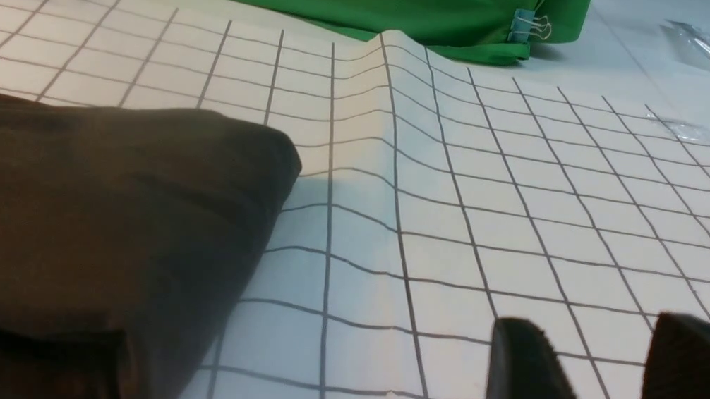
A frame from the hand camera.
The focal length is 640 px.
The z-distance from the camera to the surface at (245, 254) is 12 inches.
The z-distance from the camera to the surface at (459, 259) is 14 inches.
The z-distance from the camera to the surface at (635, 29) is 31 inches.
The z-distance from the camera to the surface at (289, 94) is 19 inches.
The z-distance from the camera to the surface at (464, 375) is 12 inches.
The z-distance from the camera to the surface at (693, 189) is 19 inches.
